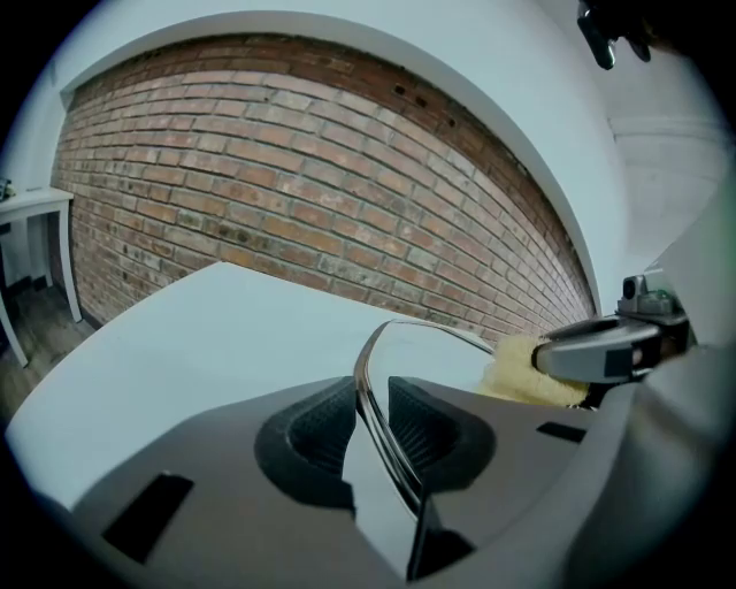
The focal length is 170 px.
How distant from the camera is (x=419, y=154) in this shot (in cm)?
41.9

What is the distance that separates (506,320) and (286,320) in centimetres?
97.8

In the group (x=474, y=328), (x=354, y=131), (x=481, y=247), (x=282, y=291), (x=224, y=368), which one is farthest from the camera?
(x=474, y=328)

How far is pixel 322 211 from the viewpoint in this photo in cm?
43.2

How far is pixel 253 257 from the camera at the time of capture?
43.4 cm

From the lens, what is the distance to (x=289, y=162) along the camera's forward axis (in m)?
0.367

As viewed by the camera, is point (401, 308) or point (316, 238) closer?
point (316, 238)

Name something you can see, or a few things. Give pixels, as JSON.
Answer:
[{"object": "sponge", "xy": [523, 374]}]

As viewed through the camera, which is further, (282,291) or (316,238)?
(316,238)

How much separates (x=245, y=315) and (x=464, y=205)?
2.134 feet

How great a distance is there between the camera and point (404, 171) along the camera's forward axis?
43.2cm

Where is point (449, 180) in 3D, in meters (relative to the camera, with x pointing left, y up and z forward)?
(-0.247, 0.354, 0.461)

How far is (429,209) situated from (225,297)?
0.548 metres

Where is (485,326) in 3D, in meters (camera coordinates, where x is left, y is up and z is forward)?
(-0.548, -0.159, 0.729)

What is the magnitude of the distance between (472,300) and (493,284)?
12.9cm

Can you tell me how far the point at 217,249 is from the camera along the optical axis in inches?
15.74

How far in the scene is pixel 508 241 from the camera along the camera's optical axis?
0.586 meters

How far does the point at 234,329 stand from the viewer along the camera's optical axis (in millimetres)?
181
